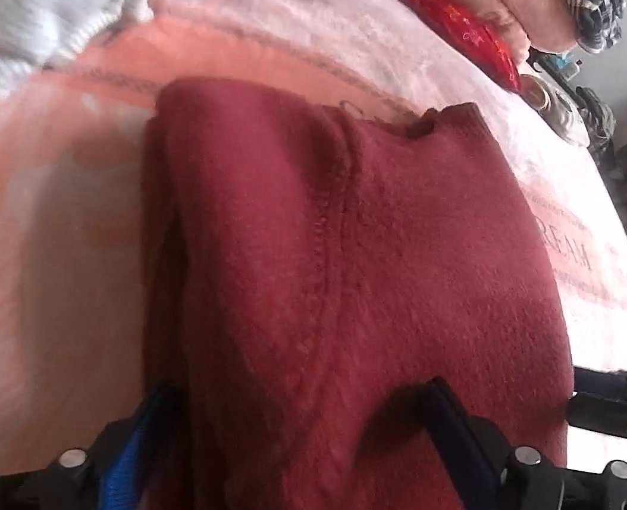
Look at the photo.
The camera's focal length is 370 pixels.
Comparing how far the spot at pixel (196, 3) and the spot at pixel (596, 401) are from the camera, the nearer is the spot at pixel (596, 401).
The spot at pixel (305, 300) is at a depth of eleven centimetres.
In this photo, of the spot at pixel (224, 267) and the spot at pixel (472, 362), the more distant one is the spot at pixel (472, 362).
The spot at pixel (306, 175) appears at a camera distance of fifteen centimetres.
